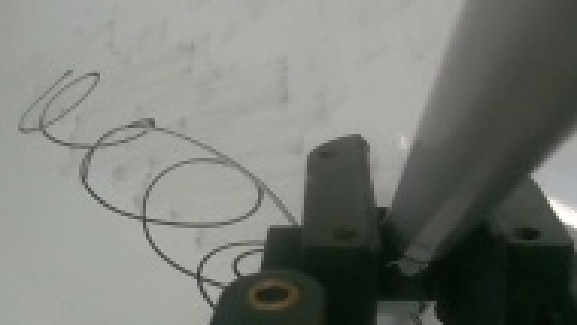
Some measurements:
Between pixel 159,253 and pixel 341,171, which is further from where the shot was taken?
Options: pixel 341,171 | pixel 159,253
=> pixel 159,253
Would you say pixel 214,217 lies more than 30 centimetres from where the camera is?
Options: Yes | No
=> No
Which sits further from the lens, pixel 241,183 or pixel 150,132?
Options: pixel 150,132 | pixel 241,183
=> pixel 150,132
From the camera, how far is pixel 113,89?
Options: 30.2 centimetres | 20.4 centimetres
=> 20.4 centimetres
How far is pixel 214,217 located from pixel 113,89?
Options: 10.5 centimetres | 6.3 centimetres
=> 6.3 centimetres
